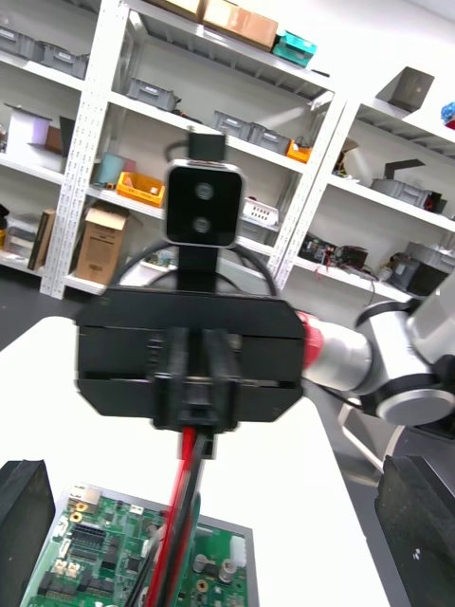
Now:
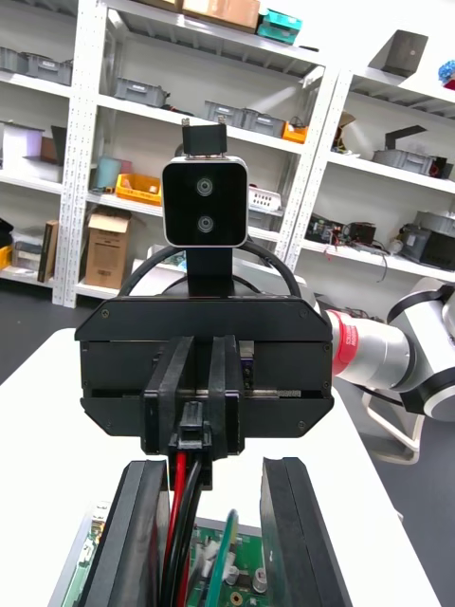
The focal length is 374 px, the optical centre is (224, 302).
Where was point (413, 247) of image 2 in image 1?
[402, 275]
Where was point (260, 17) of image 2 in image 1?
[277, 37]
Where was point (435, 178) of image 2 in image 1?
[428, 212]
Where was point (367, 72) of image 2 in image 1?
[374, 103]
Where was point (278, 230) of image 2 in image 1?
[272, 245]
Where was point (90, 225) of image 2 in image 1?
[87, 218]
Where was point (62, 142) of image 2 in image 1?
[68, 134]
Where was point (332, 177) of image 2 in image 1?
[330, 199]
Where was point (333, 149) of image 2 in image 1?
[334, 172]
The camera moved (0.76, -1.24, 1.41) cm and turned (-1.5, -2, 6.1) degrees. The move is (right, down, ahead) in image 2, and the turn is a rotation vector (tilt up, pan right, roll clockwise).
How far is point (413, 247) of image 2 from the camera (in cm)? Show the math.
In image 1: (402, 275)
Lens distortion: small
Without the rotation = (402, 275) rotated by (1.5, 2, -6.1) degrees = (414, 245)
Shift in y = 245 - 247 = -2 px, too small to triangulate
Depth: about 261.1 cm
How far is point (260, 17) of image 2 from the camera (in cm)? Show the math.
In image 1: (277, 37)
Lens distortion: too large to triangulate
Depth: about 196.8 cm
